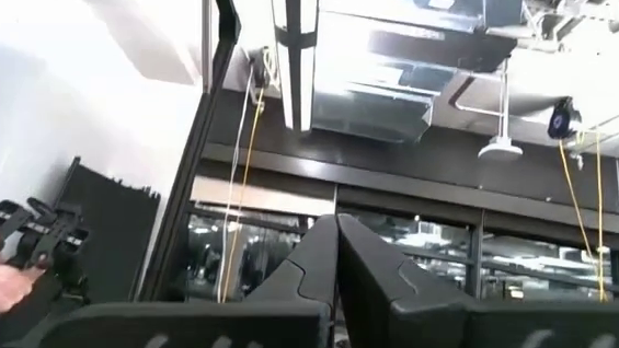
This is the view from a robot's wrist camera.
From the viewpoint of this photo, the surface at (443, 9) is 6.6 feet away.
Of the surface at (383, 50) and the surface at (145, 13), the camera is closer to the surface at (383, 50).
Relative to the camera, the surface at (140, 94) sits at a depth of 12.5 feet.
The surface at (495, 88) lies at roughly 11.0 feet from the camera.
The distance from the surface at (116, 54) to the surface at (140, 94) is 1.5 feet.
